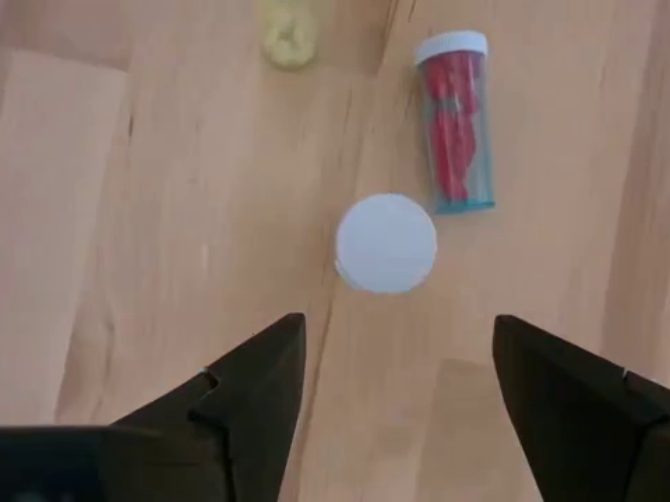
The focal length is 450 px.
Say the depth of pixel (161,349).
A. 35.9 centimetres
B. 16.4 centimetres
B
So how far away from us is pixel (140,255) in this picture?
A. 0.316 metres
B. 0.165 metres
B
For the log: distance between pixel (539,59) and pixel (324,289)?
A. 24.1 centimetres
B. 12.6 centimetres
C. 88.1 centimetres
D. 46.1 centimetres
B
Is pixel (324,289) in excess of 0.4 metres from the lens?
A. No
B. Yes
A
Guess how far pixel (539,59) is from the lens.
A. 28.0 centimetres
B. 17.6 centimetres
B
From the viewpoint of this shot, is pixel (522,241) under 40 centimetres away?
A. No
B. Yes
B
